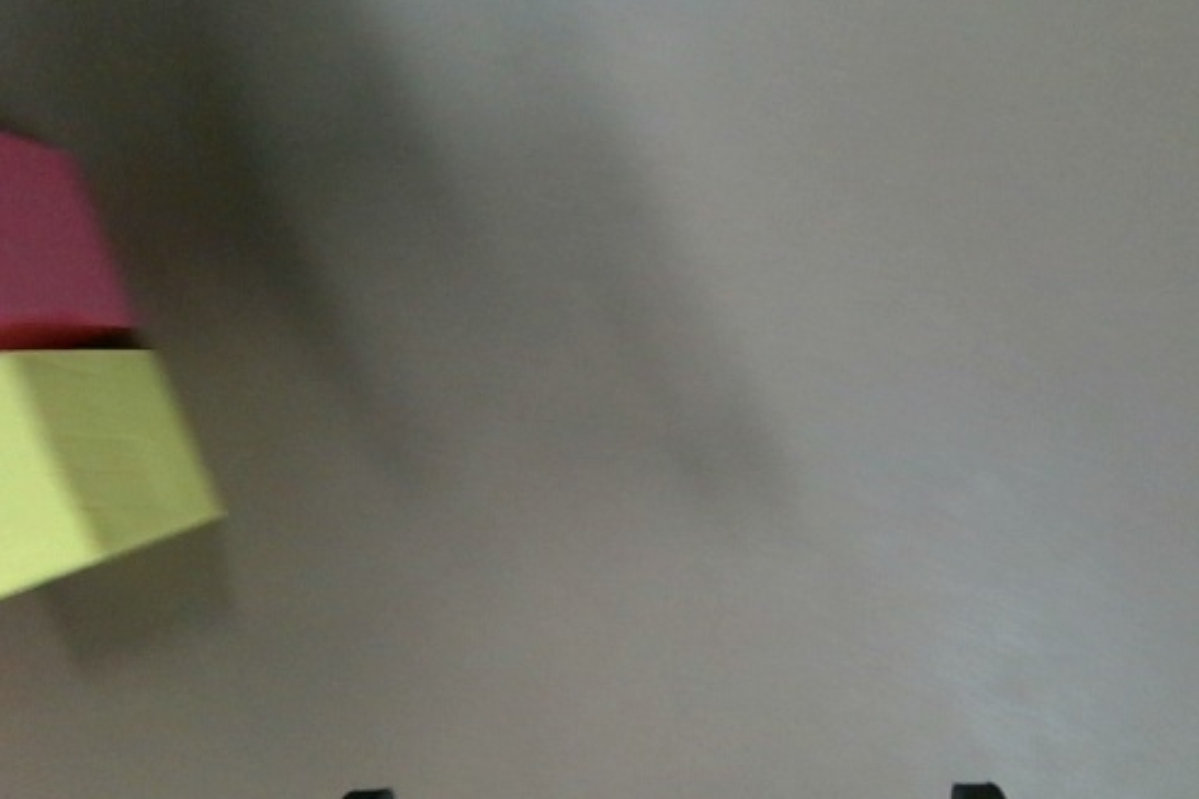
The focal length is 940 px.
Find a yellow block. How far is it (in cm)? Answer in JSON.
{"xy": [78, 457], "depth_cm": 25.4}
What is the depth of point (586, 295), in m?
0.306
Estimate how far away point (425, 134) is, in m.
0.300
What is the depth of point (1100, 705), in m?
0.321
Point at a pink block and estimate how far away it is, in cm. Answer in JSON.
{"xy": [35, 263], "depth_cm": 26.4}
